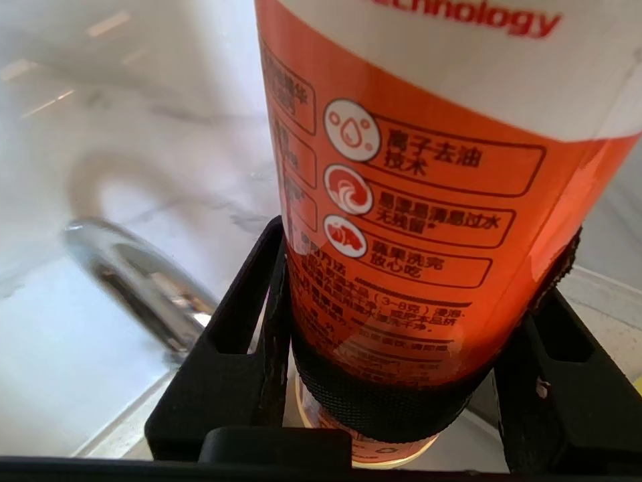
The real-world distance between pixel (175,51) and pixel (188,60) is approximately 15mm.
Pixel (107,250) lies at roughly 247mm from the camera.
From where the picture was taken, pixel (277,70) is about 52mm away.
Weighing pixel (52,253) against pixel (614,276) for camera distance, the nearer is pixel (52,253).
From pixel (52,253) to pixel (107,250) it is 174mm.
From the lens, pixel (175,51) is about 392mm away.
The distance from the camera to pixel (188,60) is 403mm.
